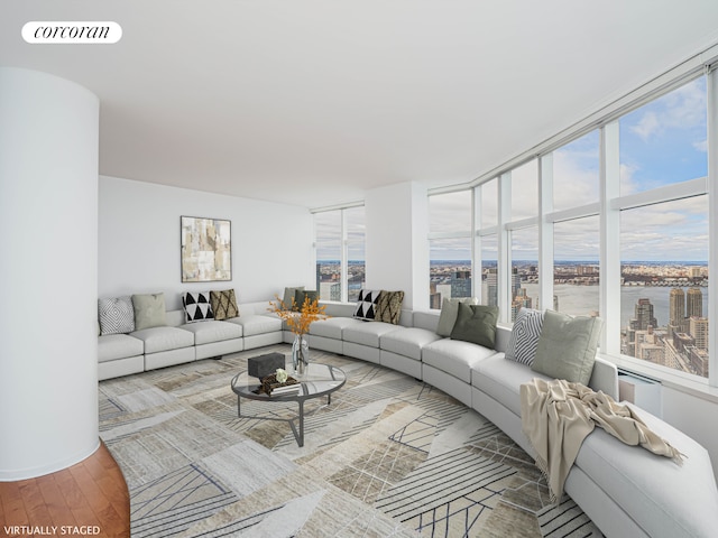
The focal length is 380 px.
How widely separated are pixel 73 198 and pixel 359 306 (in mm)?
3990

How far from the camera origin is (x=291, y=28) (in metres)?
2.03

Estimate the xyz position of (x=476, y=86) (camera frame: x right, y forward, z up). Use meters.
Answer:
(0.85, 2.73, 1.32)

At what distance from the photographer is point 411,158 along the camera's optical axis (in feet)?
14.8

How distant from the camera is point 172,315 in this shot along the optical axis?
18.6ft

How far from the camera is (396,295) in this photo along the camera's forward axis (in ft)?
18.5

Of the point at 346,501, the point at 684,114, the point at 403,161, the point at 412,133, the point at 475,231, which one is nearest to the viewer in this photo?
the point at 346,501

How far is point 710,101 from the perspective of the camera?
2332mm

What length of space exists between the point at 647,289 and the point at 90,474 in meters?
4.21

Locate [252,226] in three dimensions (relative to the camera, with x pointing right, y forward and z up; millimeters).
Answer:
(-1983, 7059, 787)

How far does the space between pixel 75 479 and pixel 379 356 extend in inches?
128

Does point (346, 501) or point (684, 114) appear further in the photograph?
point (684, 114)

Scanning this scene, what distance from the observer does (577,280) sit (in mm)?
3631

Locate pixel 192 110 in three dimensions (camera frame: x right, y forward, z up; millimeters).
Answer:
(-1364, 3090, 1300)

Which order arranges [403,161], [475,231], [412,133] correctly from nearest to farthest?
[412,133], [403,161], [475,231]

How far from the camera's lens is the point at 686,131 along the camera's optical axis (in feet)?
8.51

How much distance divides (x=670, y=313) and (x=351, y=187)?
441cm

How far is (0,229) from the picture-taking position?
7.94 feet

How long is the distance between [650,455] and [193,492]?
248 cm

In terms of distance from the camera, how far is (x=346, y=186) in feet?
19.7

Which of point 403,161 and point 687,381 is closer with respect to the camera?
point 687,381

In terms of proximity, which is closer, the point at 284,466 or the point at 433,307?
the point at 284,466

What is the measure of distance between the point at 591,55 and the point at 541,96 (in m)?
0.59
